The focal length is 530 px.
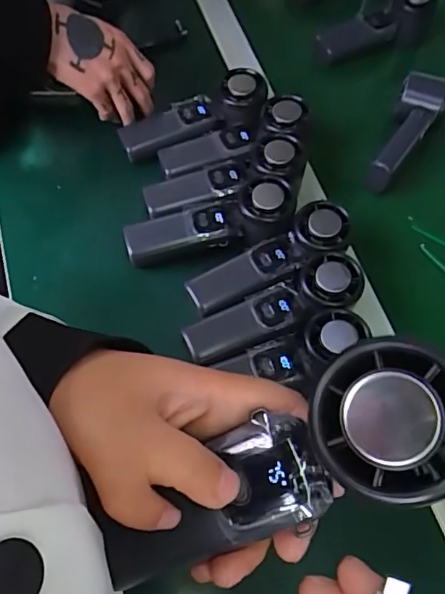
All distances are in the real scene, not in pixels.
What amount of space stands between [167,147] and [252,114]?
97 millimetres

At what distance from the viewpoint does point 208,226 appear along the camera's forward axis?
50.9 cm

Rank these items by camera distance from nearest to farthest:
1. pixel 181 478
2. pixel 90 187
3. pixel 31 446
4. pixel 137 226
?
pixel 31 446 → pixel 181 478 → pixel 137 226 → pixel 90 187

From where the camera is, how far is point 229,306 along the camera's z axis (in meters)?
0.48

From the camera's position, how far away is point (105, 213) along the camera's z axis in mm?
545

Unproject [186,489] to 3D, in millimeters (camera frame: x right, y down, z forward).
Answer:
(-13, 70, 190)

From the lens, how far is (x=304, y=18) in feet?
2.62

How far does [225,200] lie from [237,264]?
7.1 cm

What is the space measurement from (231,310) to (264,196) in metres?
0.11

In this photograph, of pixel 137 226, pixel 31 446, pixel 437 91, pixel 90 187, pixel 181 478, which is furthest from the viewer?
pixel 437 91

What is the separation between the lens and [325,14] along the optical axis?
808 millimetres

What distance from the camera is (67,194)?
22.10 inches

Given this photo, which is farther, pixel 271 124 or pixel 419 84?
pixel 419 84

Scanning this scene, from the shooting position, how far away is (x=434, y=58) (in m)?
0.85

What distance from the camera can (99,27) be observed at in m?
0.52

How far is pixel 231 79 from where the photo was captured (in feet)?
1.88

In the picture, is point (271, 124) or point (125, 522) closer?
point (125, 522)

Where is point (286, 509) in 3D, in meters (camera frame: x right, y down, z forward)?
(0.023, 0.077, 0.192)

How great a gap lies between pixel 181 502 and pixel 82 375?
0.205 ft

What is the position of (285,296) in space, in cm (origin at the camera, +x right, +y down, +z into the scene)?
(5.6, -0.1, 47.9)

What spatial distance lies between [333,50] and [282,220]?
32.0 centimetres

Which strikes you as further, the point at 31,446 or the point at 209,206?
the point at 209,206

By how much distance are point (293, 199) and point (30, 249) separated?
0.26 meters
